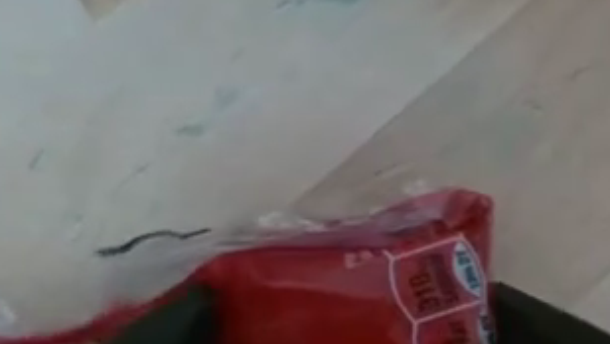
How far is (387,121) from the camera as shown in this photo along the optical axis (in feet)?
0.34

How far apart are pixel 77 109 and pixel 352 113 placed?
0.04 meters

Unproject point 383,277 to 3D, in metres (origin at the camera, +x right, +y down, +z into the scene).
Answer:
(0.010, 0.014, 0.083)

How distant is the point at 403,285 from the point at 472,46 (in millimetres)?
45

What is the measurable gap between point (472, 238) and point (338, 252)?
0.061 ft

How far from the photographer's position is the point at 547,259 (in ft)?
0.35

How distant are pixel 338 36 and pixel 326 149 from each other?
0.060 feet

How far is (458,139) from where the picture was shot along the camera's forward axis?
0.348 feet

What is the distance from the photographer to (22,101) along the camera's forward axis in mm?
100

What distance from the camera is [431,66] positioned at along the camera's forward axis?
0.11 metres

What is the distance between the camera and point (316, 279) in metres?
0.08

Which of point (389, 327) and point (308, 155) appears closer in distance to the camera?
point (389, 327)

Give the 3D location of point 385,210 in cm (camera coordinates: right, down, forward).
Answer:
(1.3, 0.6, 10.4)

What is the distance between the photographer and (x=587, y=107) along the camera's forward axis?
10.8 cm

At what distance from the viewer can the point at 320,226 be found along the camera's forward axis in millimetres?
103

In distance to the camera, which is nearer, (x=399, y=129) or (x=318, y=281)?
(x=318, y=281)

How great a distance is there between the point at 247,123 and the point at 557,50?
5.3cm

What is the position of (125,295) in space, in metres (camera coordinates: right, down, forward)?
(-0.029, 0.020, 0.101)

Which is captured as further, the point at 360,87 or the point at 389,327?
the point at 360,87

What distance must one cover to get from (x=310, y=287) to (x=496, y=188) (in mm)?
40

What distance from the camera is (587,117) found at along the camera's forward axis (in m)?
0.11
